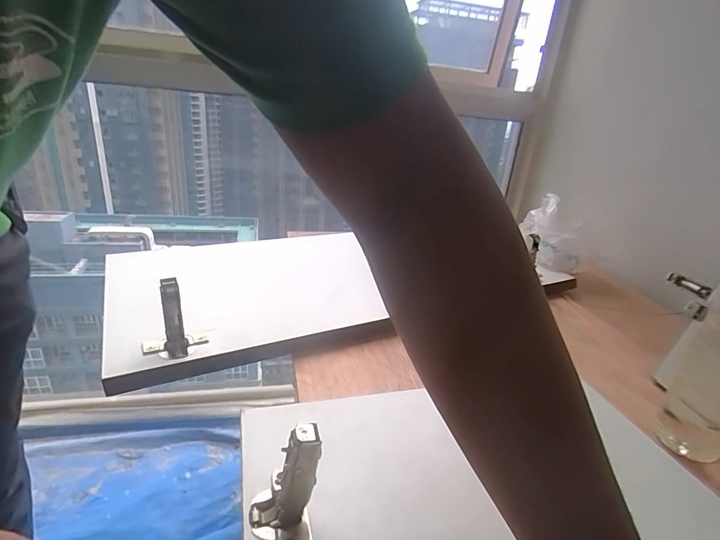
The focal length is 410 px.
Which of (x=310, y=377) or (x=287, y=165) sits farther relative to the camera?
(x=287, y=165)

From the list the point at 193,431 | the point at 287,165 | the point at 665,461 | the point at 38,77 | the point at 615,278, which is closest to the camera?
the point at 38,77

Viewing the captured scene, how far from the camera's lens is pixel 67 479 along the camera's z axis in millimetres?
962

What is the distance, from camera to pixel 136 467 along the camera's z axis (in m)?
1.011

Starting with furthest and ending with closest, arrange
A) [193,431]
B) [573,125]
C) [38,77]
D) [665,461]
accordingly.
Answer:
[193,431], [573,125], [665,461], [38,77]

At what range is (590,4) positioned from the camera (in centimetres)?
106.3

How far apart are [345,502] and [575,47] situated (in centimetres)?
125.8

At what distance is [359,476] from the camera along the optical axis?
290 mm

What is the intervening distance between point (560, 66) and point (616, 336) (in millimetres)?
922

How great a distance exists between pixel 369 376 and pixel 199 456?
83.5 centimetres

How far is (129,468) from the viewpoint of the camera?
1014mm

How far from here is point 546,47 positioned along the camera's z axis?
1.217 meters

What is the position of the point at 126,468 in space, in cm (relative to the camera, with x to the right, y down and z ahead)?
(-58.1, 49.6, 101.4)

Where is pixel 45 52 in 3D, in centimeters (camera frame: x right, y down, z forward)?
(-16.2, -11.2, 21.0)

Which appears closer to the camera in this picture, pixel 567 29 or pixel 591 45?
pixel 591 45

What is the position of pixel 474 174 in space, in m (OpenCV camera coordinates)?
(0.064, -0.054, 0.228)

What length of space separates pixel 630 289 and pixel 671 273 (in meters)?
0.187

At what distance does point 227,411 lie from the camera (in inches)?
44.36

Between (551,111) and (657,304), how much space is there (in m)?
0.734

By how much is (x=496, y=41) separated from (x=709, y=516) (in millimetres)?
1442

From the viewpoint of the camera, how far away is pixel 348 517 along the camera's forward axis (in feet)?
0.878

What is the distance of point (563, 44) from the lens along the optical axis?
115.2cm

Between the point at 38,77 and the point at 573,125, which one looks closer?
the point at 38,77
